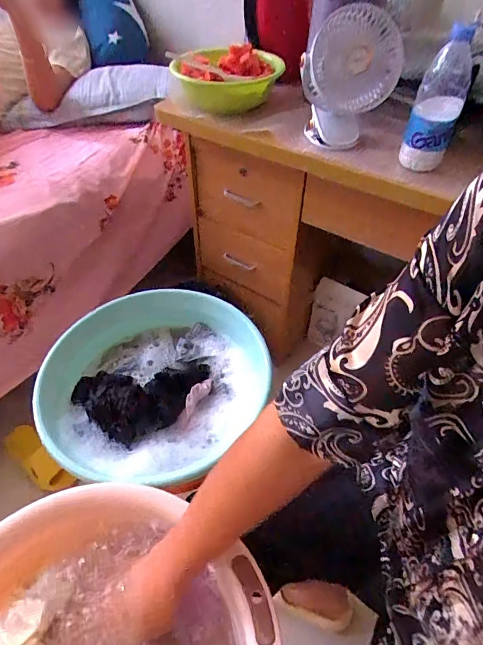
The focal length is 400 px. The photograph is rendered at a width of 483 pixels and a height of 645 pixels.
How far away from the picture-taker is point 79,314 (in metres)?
1.11

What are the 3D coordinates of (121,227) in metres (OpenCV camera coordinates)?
(-0.348, -0.276, 1.165)

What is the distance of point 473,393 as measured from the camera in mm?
261

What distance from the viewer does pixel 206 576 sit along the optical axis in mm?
473

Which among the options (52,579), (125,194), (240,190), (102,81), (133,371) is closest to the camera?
(52,579)

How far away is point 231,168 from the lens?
0.99 m

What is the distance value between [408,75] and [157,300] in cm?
68.5

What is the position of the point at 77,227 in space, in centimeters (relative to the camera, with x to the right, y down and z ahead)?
(-42.0, -24.2, 102.9)

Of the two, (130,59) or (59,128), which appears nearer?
(59,128)

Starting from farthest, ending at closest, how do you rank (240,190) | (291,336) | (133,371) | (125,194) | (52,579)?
1. (291,336)
2. (125,194)
3. (240,190)
4. (133,371)
5. (52,579)

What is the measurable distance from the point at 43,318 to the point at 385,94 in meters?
0.90

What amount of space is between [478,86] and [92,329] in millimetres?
797

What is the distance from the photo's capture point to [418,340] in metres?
0.29

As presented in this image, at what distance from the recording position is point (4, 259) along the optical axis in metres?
0.90

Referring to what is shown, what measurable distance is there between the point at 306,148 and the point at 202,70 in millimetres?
365

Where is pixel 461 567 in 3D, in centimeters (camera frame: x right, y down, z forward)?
(15.0, 16.7, 27.4)

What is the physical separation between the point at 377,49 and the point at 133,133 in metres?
0.83

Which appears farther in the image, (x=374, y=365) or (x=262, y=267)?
(x=262, y=267)

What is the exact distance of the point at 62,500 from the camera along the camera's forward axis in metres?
0.49

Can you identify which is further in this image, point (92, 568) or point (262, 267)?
point (262, 267)

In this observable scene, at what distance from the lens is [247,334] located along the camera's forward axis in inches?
28.25

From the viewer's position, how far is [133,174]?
1156 millimetres
